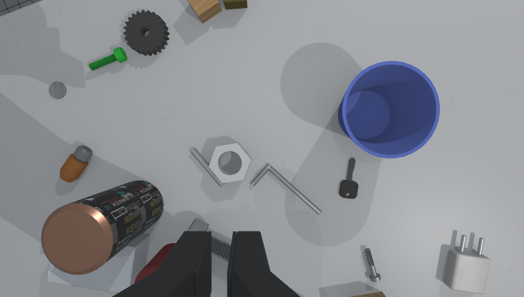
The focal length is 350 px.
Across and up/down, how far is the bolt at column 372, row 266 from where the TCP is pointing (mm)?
Right: 139 mm, down: 118 mm.
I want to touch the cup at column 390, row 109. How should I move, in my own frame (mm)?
Right: 157 mm, up: 49 mm, forward: 252 mm.
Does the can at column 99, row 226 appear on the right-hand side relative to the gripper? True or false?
False.
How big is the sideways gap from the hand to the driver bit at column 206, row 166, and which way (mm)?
Left: 39 mm.
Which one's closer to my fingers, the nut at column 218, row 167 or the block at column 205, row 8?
The nut.
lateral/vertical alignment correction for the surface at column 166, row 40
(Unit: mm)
Left: 81 mm, up: 122 mm.
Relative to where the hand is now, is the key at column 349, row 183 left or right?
Right.
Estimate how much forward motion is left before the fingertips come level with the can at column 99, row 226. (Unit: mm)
Approximately 128 mm.
